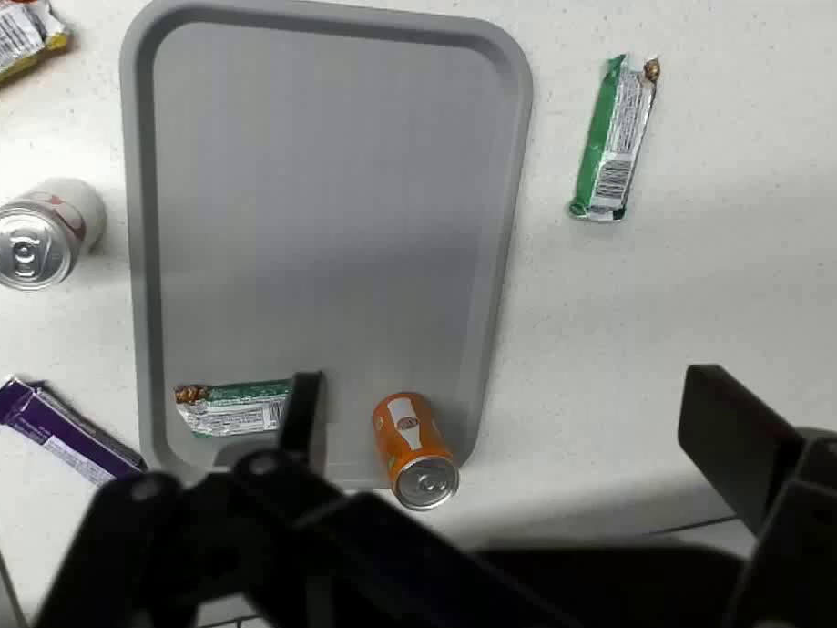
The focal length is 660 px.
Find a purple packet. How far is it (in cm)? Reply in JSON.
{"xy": [22, 406], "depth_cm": 54.4}
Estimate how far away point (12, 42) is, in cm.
43.7
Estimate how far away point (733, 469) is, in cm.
13.7
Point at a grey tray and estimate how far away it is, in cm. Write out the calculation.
Pixel: (325, 117)
Endpoints: (129, 233), (506, 255)
Size in the image = √((506 − 129)² + (255 − 233)²) = 378 px
Physical size ≈ 30.4 cm
Distance from the camera = focal length × physical size / size in the image = 660 × 30.4 / 378 = 53.1 cm
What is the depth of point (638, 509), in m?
0.722
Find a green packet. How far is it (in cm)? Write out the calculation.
Pixel: (625, 98)
Endpoints: (592, 220), (632, 69)
Size in the image = √((632 − 592)² + (220 − 69)²) = 156 px
Physical size ≈ 12.2 cm
Distance from the camera = focal length × physical size / size in the image = 660 × 12.2 / 156 = 51.6 cm
